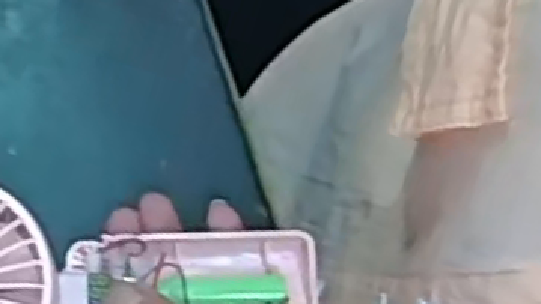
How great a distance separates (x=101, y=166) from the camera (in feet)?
1.382

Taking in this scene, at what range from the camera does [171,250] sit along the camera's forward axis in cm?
38.6

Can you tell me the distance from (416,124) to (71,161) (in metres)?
0.168

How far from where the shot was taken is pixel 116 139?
0.424 metres

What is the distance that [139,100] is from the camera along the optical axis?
0.429 metres

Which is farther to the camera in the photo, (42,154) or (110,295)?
(42,154)

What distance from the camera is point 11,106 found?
1.376 feet

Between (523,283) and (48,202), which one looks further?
(48,202)

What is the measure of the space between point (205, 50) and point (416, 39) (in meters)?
0.130

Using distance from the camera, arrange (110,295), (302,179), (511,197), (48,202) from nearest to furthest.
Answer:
1. (511,197)
2. (110,295)
3. (48,202)
4. (302,179)

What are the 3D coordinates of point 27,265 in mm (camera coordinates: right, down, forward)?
(-88, 42, 362)

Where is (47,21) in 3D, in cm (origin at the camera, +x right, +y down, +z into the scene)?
(-9.6, -5.7, 43.1)

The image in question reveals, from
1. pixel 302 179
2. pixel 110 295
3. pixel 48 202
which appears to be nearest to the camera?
pixel 110 295

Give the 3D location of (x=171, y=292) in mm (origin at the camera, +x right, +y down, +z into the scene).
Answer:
(-38, 54, 385)

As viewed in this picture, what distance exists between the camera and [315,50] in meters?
0.600

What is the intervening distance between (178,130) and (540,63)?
0.619 ft

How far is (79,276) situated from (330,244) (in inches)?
5.27

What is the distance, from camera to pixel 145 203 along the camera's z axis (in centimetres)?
39.8

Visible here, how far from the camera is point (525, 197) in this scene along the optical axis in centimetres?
28.4

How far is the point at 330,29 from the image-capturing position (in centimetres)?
59.9

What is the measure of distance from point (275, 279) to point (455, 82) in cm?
12.9

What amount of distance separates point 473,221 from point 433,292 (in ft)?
0.122

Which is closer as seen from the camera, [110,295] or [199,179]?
[110,295]
